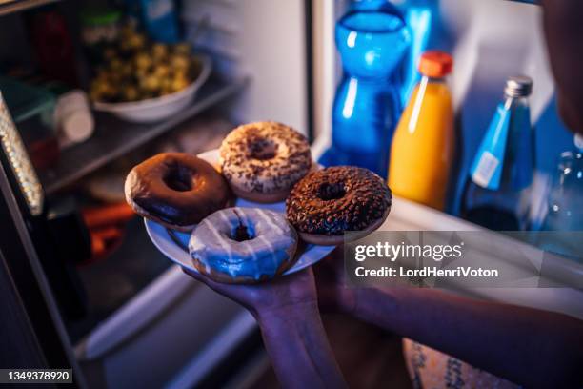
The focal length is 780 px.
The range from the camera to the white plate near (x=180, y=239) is 806 mm.
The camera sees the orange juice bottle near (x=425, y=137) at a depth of 930 mm.
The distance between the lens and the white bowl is 1038 mm.
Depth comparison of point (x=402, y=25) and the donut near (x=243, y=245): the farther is point (x=402, y=25).
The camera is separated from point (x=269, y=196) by 846 mm.
